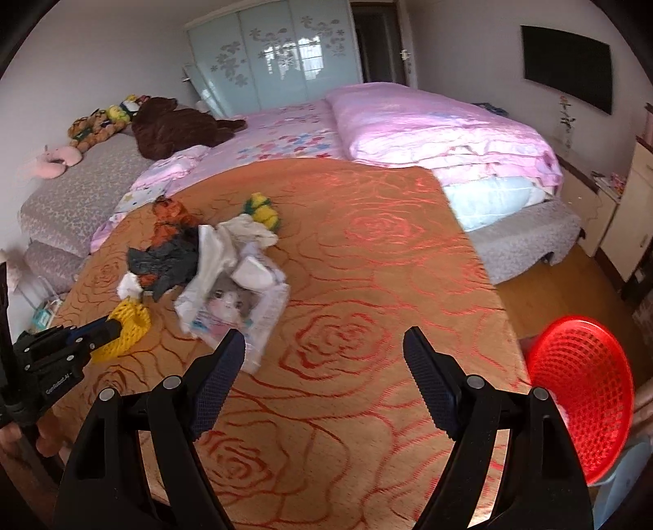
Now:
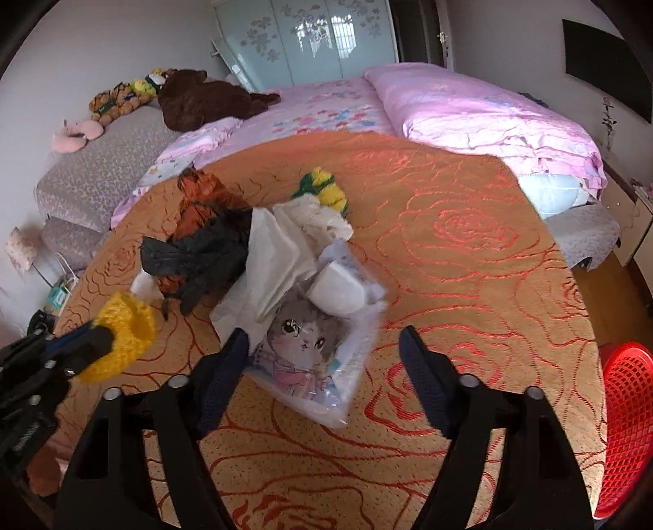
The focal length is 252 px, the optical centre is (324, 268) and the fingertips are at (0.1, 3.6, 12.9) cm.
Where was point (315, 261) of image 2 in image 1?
[236, 255]
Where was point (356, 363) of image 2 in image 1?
[266, 324]
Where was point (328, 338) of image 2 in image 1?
[244, 303]
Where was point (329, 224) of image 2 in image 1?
[257, 233]
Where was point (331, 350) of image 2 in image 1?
[247, 311]
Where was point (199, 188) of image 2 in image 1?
[168, 212]
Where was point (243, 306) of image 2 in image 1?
[196, 292]
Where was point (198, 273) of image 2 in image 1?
[164, 272]
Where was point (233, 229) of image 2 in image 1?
[189, 241]
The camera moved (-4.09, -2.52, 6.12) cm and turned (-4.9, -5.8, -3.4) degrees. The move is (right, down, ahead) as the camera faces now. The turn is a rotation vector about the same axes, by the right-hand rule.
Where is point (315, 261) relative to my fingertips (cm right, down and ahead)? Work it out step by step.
In image 1: (236, 255)
Lens distortion: too large to triangulate
Depth by eye ~ 12.0 cm
Right of the camera = (x - centre x) * depth / focal length = (315 - 324) * 12.0 / 252 = -0.4 cm
Down from the camera = (y - centre y) * depth / focal length = (261 - 268) * 12.0 / 252 = -0.3 cm
From the fingertips = (right, down, depth) - fingertips = (-0.4, -0.3, 12.0) - (0.1, 3.6, 12.9) = (-0.5, -3.9, -0.9) cm
Would the fingertips close on that exact spot? no
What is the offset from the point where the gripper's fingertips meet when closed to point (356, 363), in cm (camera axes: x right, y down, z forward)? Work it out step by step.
In image 1: (266, 324)
Lens distortion: small
With the camera's turn undone = (266, 324) rotated by (4.9, 5.8, 3.4) degrees = (291, 298)
Shift in x = 291 - 356 = -65 px
Pixels from centre = 291 - 324 = -33 px
Depth = (focal length * move right - pixels from centre * move ahead) / shift = (252 * (-4.09) - (-33) * 6.12) / (-65) = (-1030.68 - (-201.96)) / (-65) = -828.72 / (-65) = 12.7 cm
Right of the camera ~ 1.7 cm
Down from the camera ~ 5.0 cm
From the fingertips = (right, down, depth) - fingertips = (1.7, 5.0, 12.7) - (0.1, 3.6, 12.9) = (1.6, 1.4, -0.2) cm
Would the fingertips close on that exact spot? maybe
